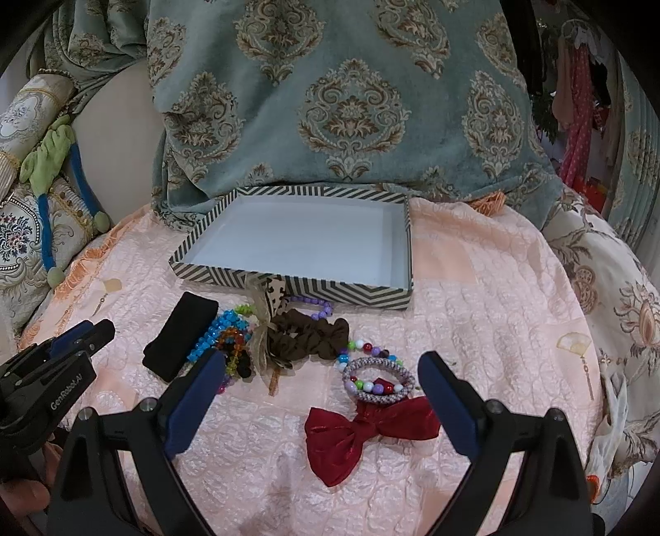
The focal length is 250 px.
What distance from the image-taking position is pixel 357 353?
0.798ft

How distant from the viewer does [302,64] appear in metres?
0.370

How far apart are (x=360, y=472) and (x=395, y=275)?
23.5 cm

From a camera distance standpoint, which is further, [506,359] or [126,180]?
[126,180]

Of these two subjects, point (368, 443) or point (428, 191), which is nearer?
point (368, 443)

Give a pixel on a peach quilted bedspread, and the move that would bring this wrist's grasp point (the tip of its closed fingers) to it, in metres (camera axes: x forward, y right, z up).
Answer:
[474,313], offset (0.127, 0.182, -0.001)

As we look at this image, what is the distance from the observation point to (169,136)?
0.381m

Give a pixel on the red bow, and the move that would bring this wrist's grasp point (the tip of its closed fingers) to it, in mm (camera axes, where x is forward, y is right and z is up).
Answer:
(351, 432), offset (36, 23, -78)

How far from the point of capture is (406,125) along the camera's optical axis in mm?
385

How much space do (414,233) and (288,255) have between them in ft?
0.656

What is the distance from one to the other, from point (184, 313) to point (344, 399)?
7.80 inches

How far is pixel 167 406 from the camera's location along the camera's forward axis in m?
0.065

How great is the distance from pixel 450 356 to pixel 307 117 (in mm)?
446

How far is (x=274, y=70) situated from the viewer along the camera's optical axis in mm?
371

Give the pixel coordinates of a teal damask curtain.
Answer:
[354, 103]

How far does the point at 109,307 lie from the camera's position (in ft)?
1.066

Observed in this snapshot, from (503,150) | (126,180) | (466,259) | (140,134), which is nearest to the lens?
(466,259)

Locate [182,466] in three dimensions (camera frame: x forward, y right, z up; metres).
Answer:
(0.155, -0.122, -0.165)

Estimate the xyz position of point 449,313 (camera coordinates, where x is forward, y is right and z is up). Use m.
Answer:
(0.263, 0.151, -0.037)

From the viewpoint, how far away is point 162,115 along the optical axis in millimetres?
354
